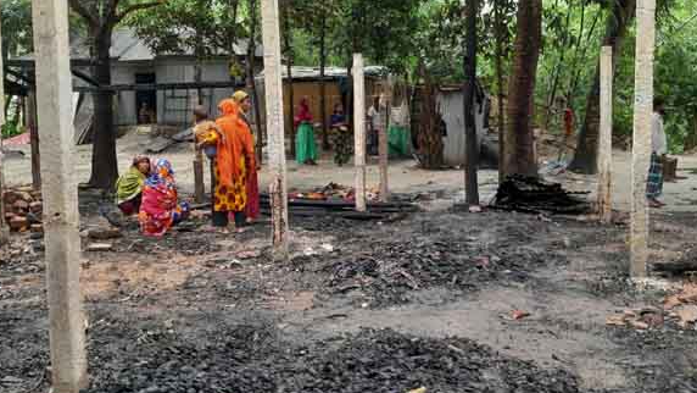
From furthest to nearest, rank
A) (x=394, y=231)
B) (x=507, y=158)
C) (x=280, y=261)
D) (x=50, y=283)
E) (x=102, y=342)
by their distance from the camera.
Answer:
(x=507, y=158)
(x=394, y=231)
(x=280, y=261)
(x=102, y=342)
(x=50, y=283)

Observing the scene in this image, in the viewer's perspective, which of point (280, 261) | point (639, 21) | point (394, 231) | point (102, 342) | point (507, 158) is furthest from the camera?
point (507, 158)

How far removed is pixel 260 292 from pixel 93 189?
8242 mm

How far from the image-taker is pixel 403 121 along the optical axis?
19911 millimetres

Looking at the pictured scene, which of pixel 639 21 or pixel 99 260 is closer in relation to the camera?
pixel 639 21

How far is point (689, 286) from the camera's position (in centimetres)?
645

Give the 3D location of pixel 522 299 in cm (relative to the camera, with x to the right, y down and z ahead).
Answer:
(142, 84, 619)

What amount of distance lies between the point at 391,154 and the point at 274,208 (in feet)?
42.8

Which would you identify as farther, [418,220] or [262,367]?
[418,220]

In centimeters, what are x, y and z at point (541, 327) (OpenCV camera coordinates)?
(139, 94, 544)

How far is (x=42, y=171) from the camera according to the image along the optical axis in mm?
3746

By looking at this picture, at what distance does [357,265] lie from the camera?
7038mm

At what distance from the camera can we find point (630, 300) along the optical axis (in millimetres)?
6143

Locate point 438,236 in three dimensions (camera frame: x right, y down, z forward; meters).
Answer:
(1.00, 0.44, 8.45)

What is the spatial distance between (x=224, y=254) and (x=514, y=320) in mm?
3609

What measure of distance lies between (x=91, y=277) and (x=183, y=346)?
2651 millimetres

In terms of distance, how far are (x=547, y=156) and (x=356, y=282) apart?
14291 mm

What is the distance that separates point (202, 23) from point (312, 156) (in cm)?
500

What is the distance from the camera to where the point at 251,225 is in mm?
9829

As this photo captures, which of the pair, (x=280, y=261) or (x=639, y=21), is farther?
(x=280, y=261)

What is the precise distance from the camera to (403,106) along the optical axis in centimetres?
1960

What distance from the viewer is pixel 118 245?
8.61m

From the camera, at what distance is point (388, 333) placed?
5135 millimetres
